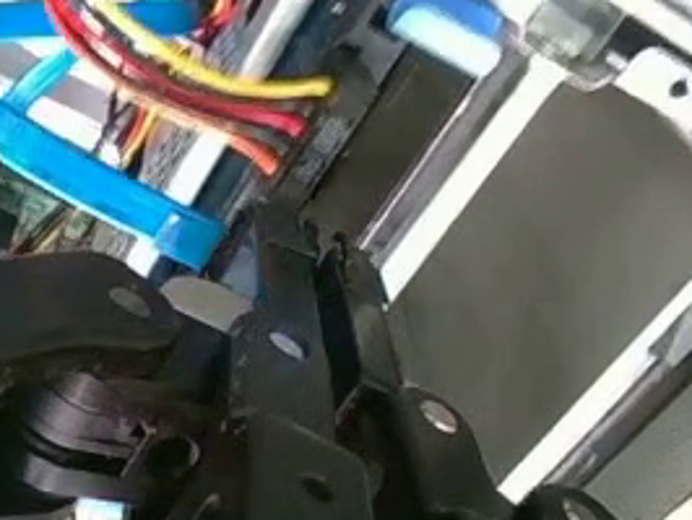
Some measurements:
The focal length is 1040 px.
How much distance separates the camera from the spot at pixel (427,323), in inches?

Close to 12.0 in.

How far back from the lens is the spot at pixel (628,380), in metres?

Depth: 0.183 m.

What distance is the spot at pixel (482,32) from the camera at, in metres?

It's 0.154 m away.

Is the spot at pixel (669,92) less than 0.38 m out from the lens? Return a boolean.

true

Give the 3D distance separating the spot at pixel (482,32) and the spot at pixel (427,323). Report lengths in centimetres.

Somewhere around 15.9 cm.

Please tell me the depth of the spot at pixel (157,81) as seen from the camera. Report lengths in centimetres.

Roughly 16.2 cm.

